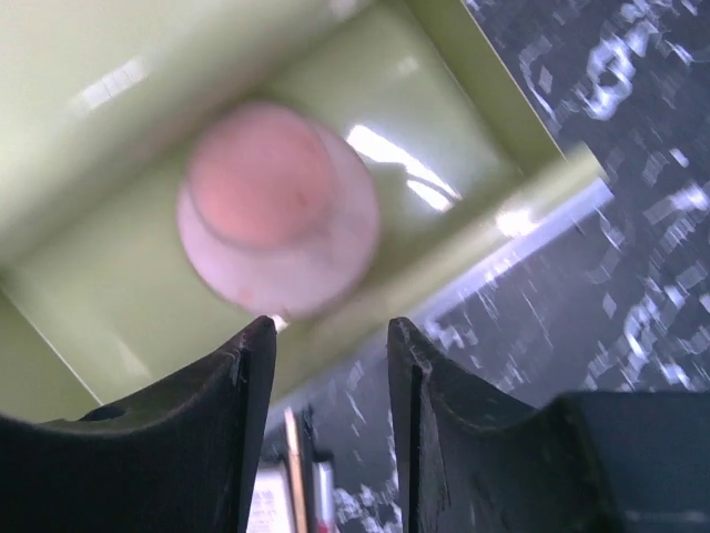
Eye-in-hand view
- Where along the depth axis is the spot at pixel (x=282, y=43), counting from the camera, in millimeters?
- Around 131 millimeters.
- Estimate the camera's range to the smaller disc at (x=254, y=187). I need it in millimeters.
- I'd estimate 192 millimeters.
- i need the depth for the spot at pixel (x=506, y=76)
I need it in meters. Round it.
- Looks like 0.16 meters.
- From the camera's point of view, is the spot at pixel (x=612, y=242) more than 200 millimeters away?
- yes
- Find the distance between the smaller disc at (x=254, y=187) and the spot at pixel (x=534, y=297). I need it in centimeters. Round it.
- Just about 19 centimeters.
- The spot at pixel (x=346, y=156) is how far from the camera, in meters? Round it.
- That's 0.20 meters.
